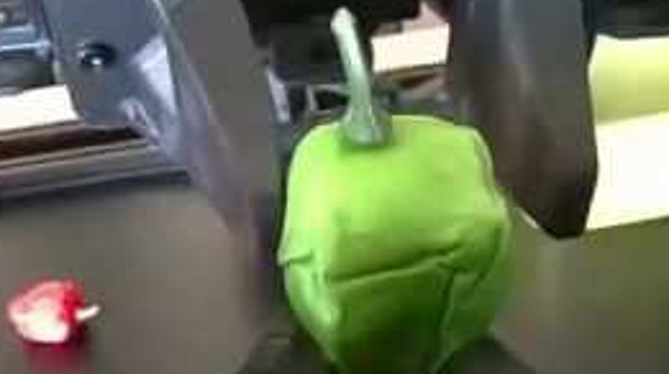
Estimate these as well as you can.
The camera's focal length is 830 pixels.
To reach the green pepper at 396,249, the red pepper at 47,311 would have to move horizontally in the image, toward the right.
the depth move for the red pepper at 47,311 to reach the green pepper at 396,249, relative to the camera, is closer
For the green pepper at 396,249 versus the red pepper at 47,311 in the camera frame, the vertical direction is up.
